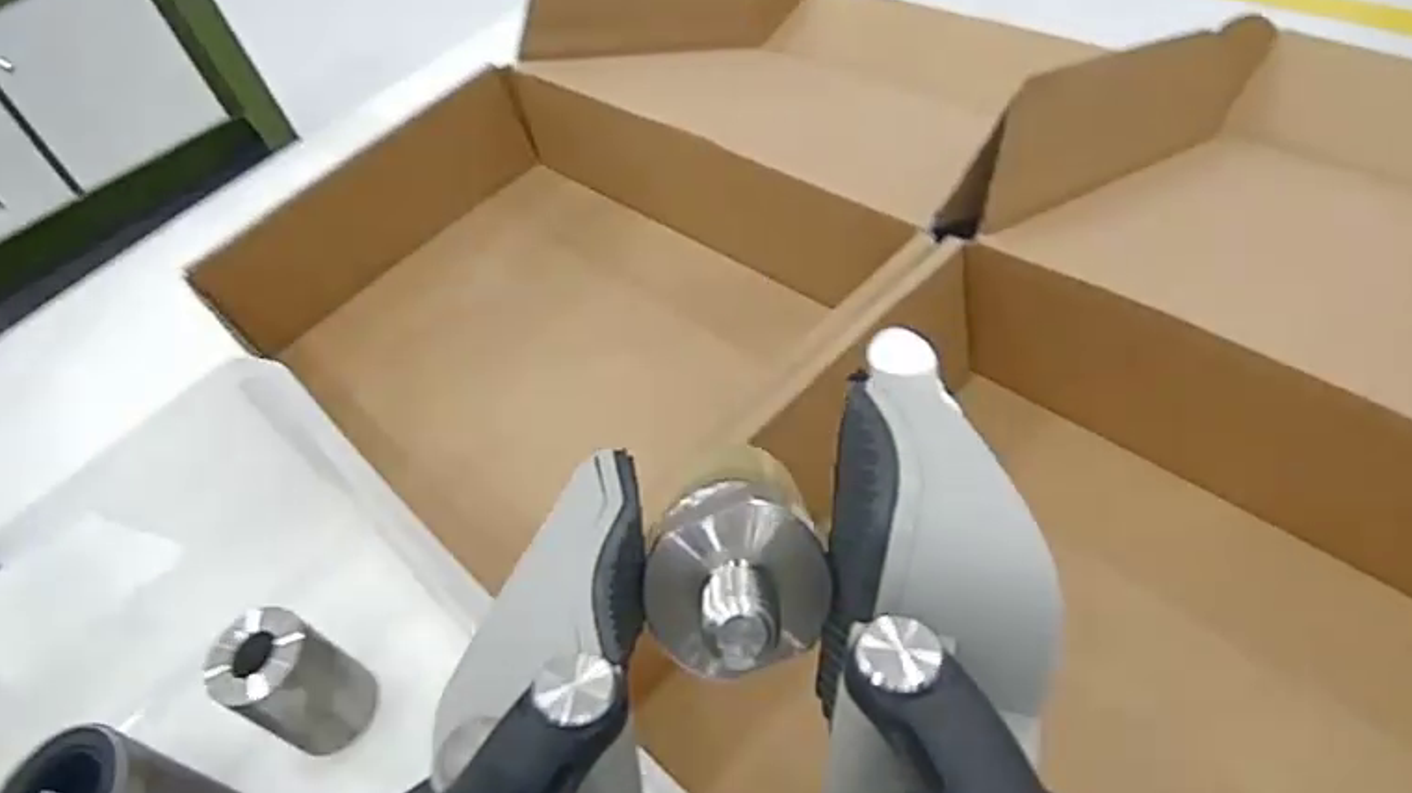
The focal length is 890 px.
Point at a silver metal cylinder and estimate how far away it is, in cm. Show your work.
Position in the image: (274, 665)
Endpoints: (217, 637), (368, 721)
Size in pixels = √((368 - 217)² + (721 - 637)²) = 173 px
True size ≈ 6.0 cm
Distance from the camera = focal length × true size / size in pixels = 890 × 6.0 / 173 = 30.9 cm
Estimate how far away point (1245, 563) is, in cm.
29.2
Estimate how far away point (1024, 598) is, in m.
0.100
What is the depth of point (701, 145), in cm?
41.3
